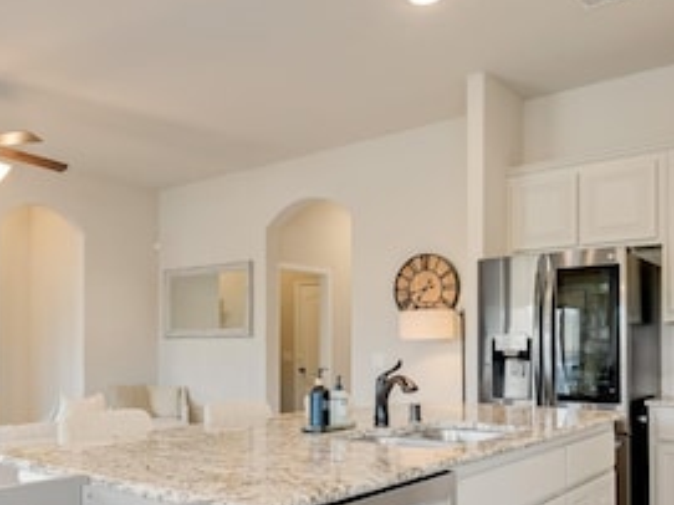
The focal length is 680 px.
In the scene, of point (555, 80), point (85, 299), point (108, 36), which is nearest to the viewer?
point (108, 36)

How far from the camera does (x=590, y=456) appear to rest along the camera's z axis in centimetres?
272

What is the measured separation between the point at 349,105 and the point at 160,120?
1.47 meters

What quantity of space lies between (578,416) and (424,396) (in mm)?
2544

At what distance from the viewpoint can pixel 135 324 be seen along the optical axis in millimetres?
7147

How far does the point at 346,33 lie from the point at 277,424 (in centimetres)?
243

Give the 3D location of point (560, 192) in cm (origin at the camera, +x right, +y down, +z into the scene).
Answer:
(143, -35, 456)

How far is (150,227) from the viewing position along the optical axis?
7.50 m

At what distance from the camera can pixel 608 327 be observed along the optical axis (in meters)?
3.92

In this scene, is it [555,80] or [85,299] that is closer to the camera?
[555,80]

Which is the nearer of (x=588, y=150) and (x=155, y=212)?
(x=588, y=150)

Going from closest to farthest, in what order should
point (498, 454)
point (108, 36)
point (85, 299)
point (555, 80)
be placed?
point (498, 454) < point (108, 36) < point (555, 80) < point (85, 299)

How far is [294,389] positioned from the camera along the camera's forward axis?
8.11 metres

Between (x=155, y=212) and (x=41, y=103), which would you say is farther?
(x=155, y=212)

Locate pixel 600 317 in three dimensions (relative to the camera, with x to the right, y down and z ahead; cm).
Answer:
(150, 40, 395)

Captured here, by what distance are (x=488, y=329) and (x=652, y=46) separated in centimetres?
193

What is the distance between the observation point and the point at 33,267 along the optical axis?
7.53 m

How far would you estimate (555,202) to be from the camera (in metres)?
4.58

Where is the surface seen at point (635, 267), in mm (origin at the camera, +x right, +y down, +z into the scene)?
(1686, 115, 3981)

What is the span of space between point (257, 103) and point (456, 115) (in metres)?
1.56

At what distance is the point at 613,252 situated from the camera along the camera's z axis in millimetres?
3981

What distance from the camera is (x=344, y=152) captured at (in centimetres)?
630

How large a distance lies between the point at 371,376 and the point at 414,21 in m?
2.94
